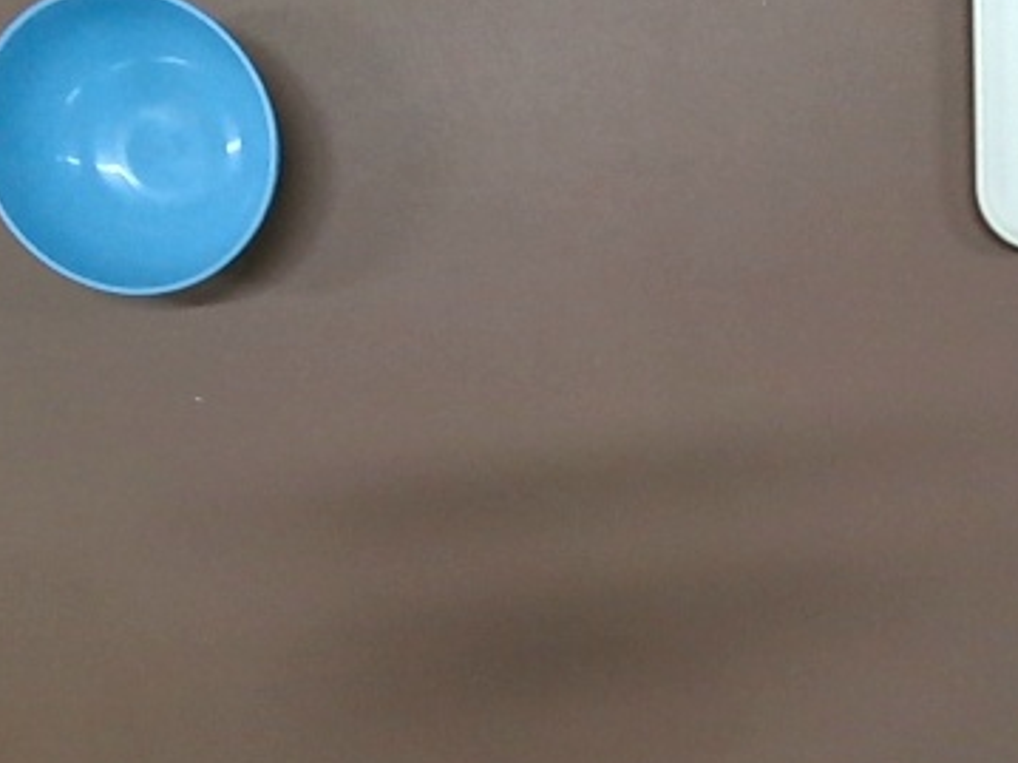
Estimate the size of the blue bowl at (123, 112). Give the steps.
Real size: about 13.3 cm
Edges: (24, 239), (229, 34)
Size in pixels = sqrt((229 - 24)^2 + (239 - 34)^2) = 290 px
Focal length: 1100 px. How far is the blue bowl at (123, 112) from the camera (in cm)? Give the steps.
Distance from the camera = focal length * real size / size in pixels = 1100 * 13.3 / 290 = 50.4 cm
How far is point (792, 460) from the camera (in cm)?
57.6
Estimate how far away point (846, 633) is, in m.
0.60
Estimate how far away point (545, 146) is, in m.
0.54
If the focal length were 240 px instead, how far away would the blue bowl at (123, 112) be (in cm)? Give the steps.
Distance from the camera = focal length * real size / size in pixels = 240 * 13.3 / 290 = 11.0 cm
